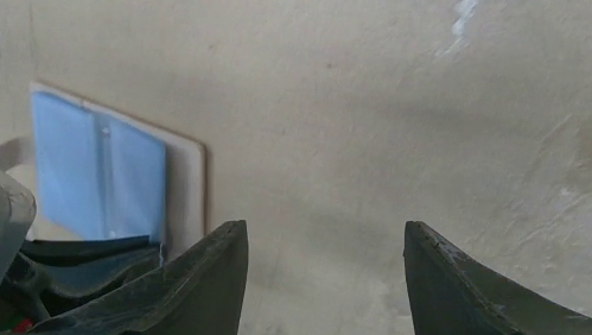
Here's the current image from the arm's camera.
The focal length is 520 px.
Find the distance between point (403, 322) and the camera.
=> Close to 23.5 centimeters.
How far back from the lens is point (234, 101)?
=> It's about 25.4 centimeters away.
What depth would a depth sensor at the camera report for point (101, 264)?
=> The camera is 25.2 centimeters from point (101, 264).
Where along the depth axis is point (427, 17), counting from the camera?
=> I'd say 18.6 centimeters.
